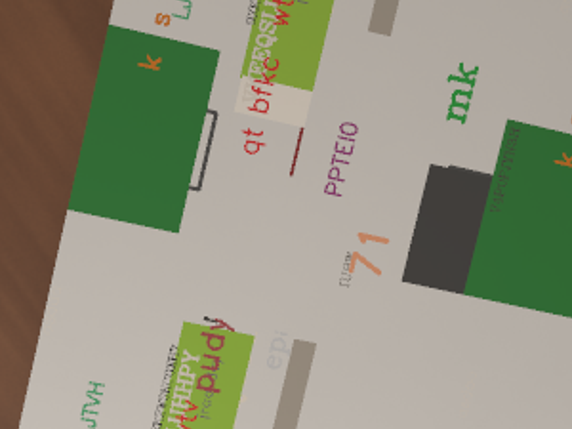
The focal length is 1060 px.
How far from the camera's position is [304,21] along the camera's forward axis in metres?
0.231

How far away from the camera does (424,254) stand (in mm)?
241

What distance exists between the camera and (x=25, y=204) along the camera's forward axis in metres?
0.239

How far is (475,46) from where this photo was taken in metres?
0.233

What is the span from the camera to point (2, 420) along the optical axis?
24.7 centimetres

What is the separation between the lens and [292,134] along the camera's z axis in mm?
235
